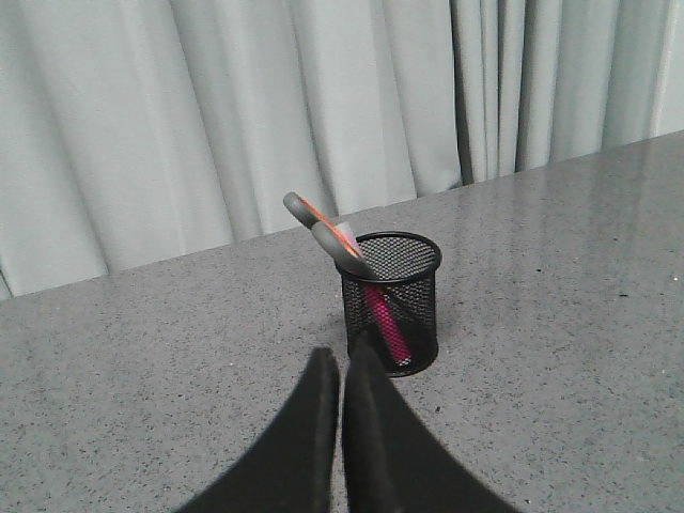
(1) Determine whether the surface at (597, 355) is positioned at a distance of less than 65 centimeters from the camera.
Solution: Yes.
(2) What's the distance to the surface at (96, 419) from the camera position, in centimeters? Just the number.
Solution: 42.9
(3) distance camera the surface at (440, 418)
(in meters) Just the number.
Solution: 0.396
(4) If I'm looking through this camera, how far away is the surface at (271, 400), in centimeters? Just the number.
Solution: 43.1
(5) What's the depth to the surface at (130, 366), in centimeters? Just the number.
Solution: 48.8
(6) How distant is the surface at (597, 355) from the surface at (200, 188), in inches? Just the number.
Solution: 18.4
